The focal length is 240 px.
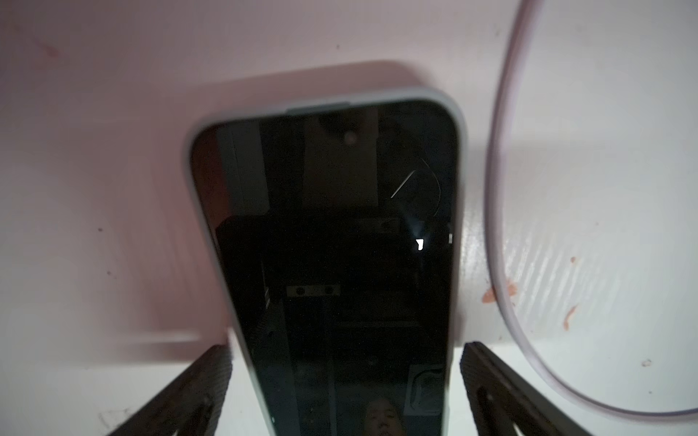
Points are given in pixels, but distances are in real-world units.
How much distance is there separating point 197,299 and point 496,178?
4.28 inches

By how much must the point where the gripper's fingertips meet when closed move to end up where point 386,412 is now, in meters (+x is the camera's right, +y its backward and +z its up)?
(0.016, -0.005, -0.025)

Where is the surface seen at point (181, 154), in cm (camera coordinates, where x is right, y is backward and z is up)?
(-4.8, -7.0, 1.7)

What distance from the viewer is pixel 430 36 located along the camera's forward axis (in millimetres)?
64

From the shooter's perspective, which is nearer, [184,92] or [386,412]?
[184,92]

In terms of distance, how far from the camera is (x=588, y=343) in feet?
0.342

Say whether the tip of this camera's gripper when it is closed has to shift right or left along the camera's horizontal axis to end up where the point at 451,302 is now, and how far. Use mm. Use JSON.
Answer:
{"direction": "right", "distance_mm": 37}

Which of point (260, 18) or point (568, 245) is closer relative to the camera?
point (260, 18)

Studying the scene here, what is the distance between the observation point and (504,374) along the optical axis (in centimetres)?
7.5

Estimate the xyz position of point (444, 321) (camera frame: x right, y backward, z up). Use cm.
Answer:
(3.5, -8.8, -3.5)

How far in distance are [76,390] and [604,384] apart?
0.766 feet

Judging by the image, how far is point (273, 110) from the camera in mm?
69

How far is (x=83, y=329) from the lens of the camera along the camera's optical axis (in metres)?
0.091

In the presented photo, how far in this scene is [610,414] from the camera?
0.396 feet

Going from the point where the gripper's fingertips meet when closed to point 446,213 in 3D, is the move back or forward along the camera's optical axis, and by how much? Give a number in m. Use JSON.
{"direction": "back", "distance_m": 0.020}

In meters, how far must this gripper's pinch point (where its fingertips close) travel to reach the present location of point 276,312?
0.033

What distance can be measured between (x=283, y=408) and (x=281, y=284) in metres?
0.056

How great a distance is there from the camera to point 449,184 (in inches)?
2.84

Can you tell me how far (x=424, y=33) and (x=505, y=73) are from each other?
2.5cm

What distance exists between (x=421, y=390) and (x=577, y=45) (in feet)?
0.385

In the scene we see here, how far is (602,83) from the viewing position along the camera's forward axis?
6.9 cm

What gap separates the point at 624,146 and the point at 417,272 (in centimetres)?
7.3

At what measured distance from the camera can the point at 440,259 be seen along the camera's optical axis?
8.0cm

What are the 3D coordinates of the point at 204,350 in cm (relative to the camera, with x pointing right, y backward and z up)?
(-5.6, -9.7, -5.0)
